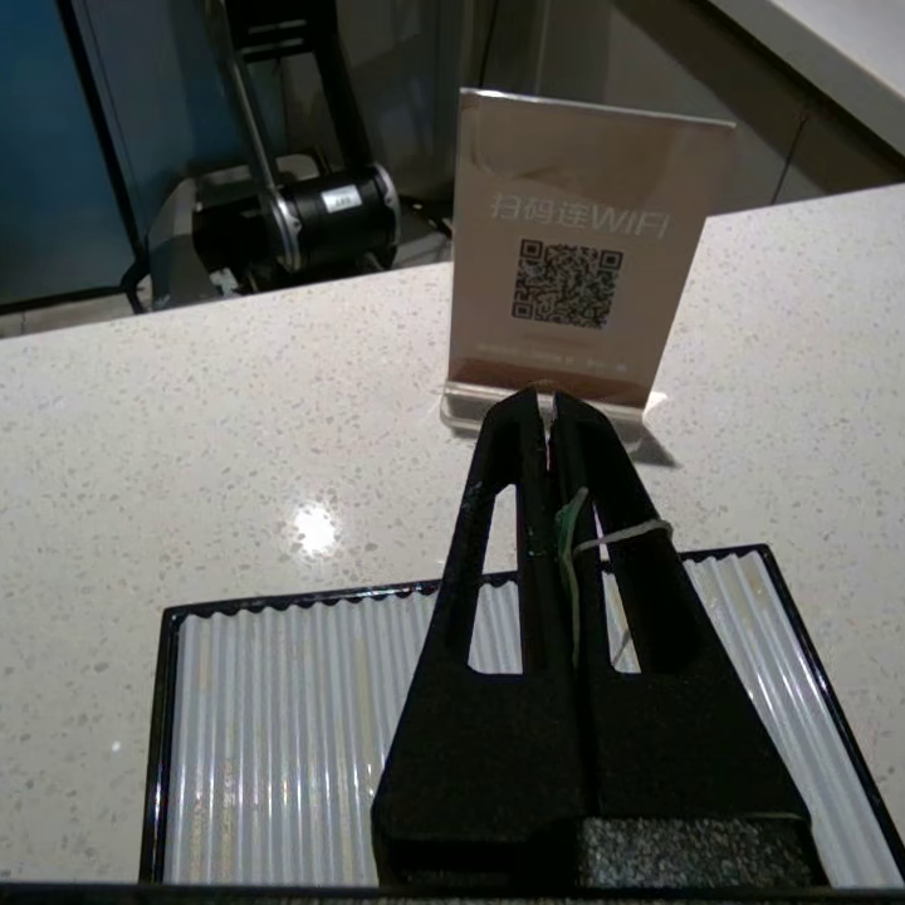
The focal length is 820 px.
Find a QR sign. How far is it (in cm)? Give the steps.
Location: (566, 280)
Edge pixels: (515, 277), (614, 291)
Span in the image = √((614 - 515)² + (291 - 277)²) = 100 px
True span ≈ 4.4 cm
Distance = focal length × true span / span in the image = 820 × 4.4 / 100 = 36.1 cm
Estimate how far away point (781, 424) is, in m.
0.419
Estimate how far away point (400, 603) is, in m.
0.171
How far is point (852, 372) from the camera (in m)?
0.447
